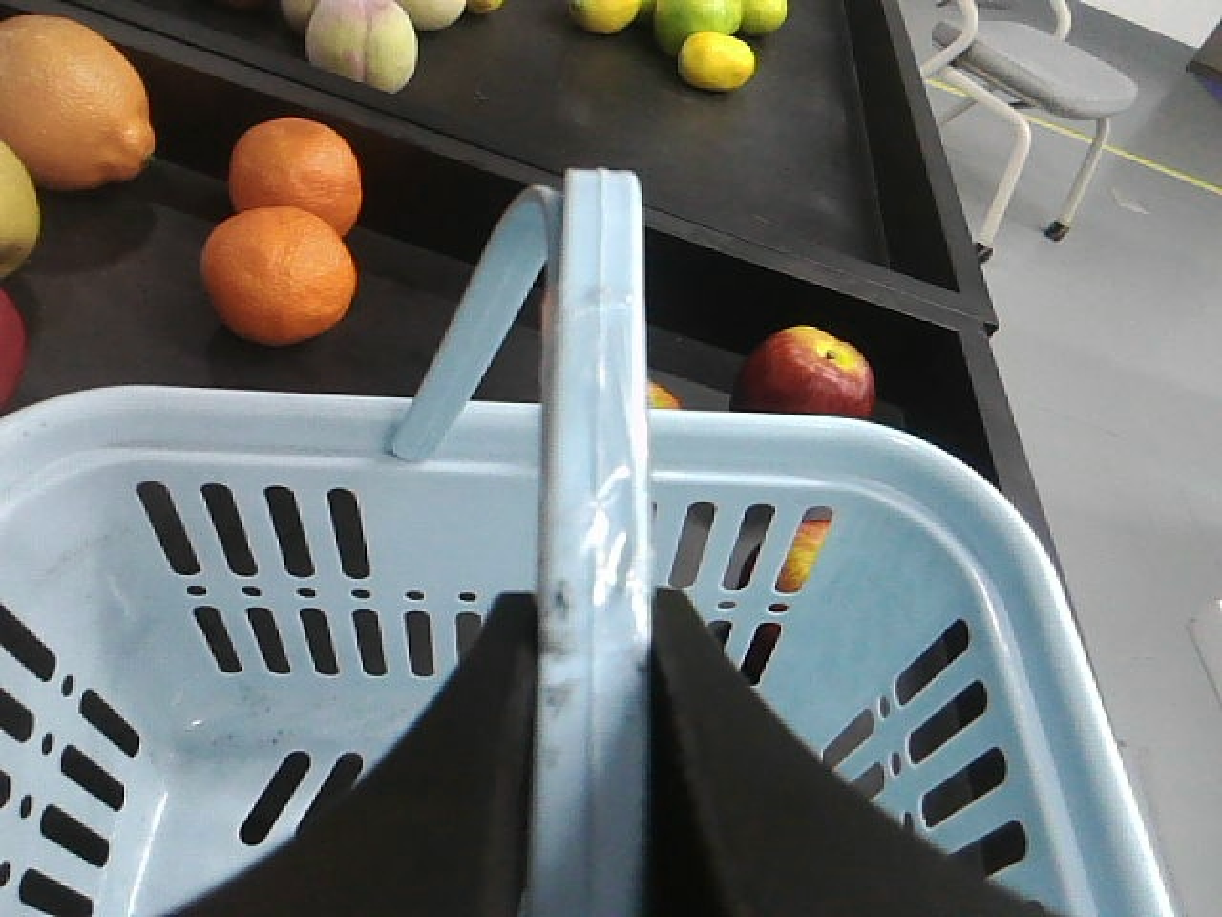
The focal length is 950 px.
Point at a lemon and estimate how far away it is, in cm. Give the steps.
Position in the image: (715, 62)
Edge pixels: (678, 62), (755, 62)
Span in the image = 755 − 678 = 77 px
Physical span ≈ 7.4 cm
Depth = focal length × physical span ÷ span in the image = 950 × 7.4 ÷ 77 = 91.3 cm
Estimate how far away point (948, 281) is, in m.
0.677
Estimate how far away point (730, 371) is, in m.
0.632
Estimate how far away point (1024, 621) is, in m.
0.221
